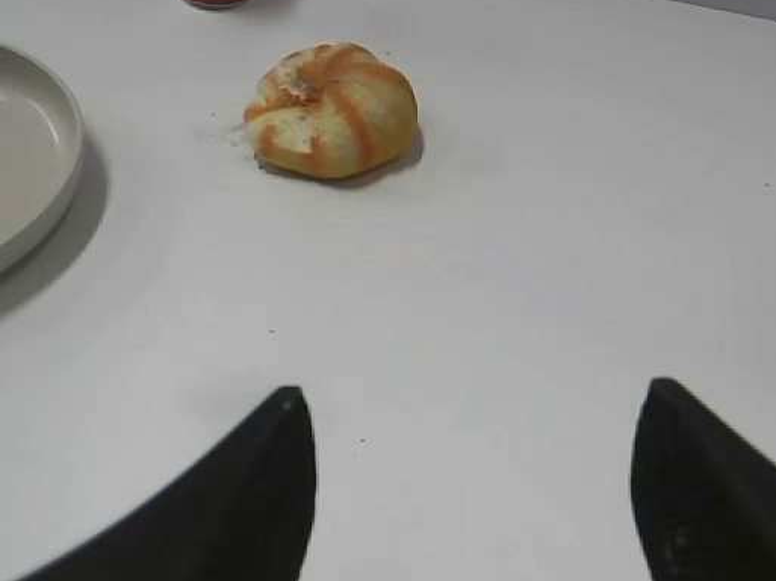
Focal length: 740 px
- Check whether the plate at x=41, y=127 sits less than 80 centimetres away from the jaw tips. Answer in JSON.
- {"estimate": true}
